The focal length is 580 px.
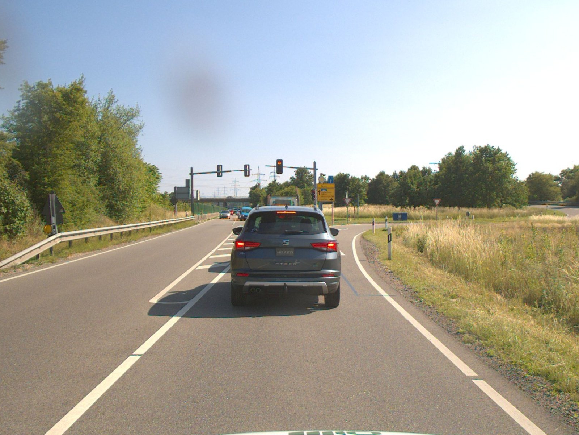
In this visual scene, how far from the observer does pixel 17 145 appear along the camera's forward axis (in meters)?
22.9

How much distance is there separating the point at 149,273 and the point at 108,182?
1007 inches

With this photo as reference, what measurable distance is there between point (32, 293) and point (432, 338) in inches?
295

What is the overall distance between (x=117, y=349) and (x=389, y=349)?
3.06 m

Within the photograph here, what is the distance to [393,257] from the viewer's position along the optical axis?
19.7 meters

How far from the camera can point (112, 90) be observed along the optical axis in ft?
133

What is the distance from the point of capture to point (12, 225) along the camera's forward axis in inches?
847

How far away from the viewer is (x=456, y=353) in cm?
649

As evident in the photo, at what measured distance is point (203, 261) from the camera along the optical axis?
17.7 meters

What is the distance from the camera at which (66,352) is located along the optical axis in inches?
256

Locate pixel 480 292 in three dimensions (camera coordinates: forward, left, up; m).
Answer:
(12.02, -3.96, -1.48)

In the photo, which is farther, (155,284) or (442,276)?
(442,276)

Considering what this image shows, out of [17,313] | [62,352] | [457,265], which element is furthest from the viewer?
[457,265]

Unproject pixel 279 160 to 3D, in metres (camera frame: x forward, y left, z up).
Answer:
(59.52, 1.00, 5.56)

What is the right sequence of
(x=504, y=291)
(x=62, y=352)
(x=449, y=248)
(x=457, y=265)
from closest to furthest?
(x=62, y=352), (x=504, y=291), (x=457, y=265), (x=449, y=248)

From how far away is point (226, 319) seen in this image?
8.34 m

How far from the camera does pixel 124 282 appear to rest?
41.0ft

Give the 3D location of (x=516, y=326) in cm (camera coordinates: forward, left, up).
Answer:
(779, -306, -139)

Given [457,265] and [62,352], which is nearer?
[62,352]

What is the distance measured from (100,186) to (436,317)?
1255 inches

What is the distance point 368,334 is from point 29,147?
24.8 metres

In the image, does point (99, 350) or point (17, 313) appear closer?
point (99, 350)

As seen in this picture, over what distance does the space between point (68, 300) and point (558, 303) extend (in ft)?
27.6
